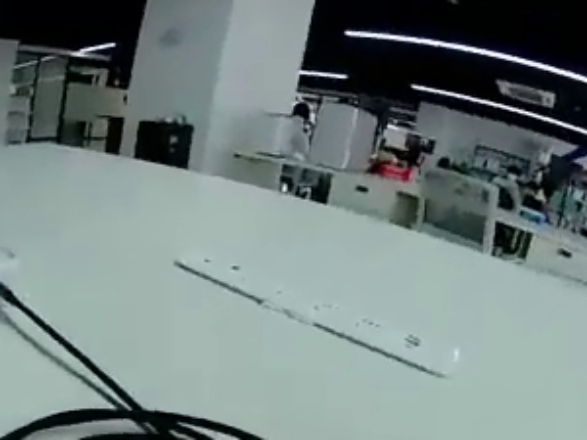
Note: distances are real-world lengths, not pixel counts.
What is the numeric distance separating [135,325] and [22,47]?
5921 millimetres

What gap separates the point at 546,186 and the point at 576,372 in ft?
17.156

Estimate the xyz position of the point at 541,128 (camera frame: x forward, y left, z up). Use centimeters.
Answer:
(474.3, -328.5, 135.2)

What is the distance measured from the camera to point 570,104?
4407 mm

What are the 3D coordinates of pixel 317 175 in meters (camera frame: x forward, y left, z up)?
(2.627, -0.156, 0.289)

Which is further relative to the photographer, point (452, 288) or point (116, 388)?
point (452, 288)

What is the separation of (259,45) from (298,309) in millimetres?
3140

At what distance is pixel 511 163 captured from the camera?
16.329ft

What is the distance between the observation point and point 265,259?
451 millimetres

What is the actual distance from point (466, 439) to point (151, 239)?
36.1cm

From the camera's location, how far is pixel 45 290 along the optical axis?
27.9cm

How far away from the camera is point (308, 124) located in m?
2.913

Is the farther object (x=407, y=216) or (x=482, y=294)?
(x=407, y=216)

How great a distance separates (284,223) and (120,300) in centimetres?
34.3

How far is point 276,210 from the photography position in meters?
0.682

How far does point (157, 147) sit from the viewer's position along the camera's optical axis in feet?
9.271

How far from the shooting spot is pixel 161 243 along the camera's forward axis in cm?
42.9

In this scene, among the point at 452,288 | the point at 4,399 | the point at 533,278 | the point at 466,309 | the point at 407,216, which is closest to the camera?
the point at 4,399

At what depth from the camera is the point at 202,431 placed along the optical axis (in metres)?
0.185

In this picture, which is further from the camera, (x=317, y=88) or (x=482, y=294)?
(x=317, y=88)

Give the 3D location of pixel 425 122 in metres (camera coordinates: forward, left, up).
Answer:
(5.591, -1.867, 1.439)

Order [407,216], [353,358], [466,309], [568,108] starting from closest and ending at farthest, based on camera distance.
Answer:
[353,358] → [466,309] → [407,216] → [568,108]

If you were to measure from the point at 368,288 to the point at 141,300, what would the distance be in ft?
0.788
